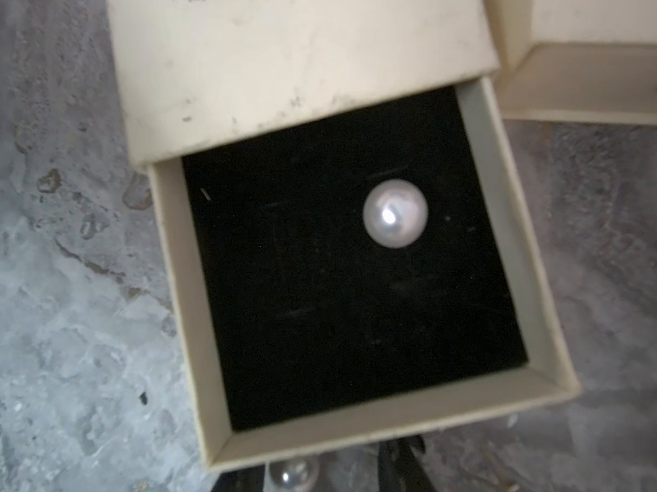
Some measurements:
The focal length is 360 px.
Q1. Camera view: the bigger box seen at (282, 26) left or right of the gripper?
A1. Left

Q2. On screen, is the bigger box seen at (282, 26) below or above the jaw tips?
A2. Above

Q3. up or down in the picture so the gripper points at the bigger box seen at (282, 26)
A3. Up

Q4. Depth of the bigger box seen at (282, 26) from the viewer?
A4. 8.8 cm

